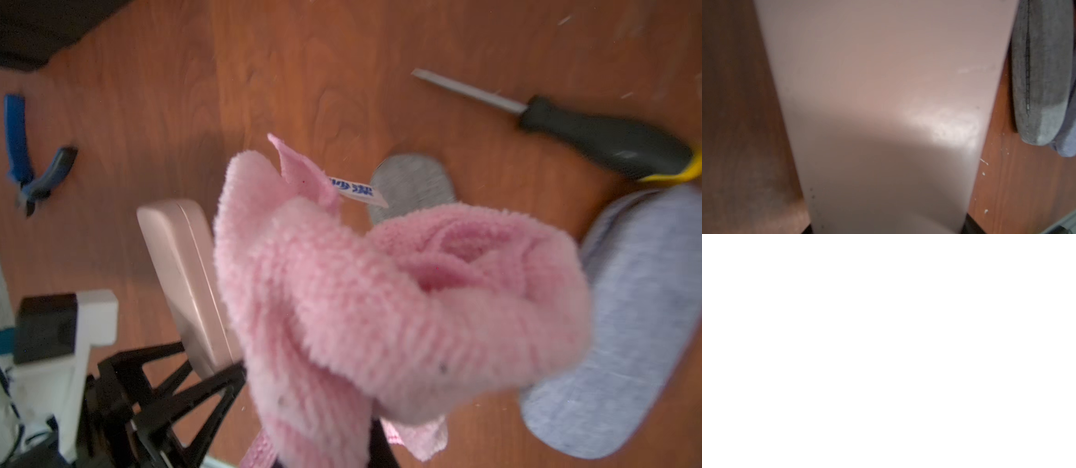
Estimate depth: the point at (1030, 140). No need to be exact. 17 centimetres
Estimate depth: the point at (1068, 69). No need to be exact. 15 centimetres
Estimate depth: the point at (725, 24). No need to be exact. 8 centimetres
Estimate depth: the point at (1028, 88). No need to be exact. 15 centimetres
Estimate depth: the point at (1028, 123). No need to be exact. 16 centimetres
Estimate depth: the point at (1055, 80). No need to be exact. 14 centimetres
